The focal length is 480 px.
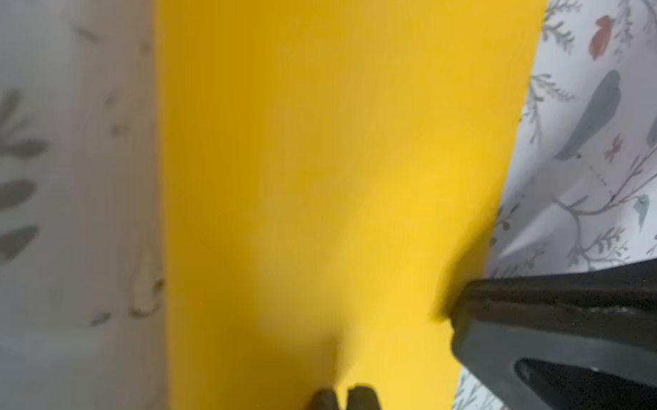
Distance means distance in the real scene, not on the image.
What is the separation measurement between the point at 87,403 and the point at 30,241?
2.9 cm

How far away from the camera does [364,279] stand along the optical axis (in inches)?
3.92

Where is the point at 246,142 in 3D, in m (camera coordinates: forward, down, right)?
(0.069, -0.009, -0.012)

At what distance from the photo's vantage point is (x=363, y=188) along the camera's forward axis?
8.8 centimetres

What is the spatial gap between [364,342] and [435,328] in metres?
0.03

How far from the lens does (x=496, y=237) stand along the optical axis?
13.5 cm

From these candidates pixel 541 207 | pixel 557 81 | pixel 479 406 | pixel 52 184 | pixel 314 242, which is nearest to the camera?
pixel 52 184

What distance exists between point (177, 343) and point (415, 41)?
0.06m

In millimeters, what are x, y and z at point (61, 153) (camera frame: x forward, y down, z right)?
(60, -6, -32)

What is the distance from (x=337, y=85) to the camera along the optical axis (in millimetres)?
74

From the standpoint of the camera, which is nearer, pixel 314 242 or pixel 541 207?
pixel 314 242

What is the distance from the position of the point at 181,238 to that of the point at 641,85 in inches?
6.16

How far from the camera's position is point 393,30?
77 mm

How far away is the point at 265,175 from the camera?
0.07m

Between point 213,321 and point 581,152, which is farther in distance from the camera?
point 581,152

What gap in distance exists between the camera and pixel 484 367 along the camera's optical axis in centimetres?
12.6

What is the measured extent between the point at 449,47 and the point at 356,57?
0.075 ft

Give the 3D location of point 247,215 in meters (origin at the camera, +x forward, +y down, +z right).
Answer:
(0.075, 0.001, -0.012)

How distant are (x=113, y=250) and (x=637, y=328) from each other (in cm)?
11.1

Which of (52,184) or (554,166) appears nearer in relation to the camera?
(52,184)

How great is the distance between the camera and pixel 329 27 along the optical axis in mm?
69

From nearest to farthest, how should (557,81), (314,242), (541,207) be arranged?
(314,242) < (557,81) < (541,207)

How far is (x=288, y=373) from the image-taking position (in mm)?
96
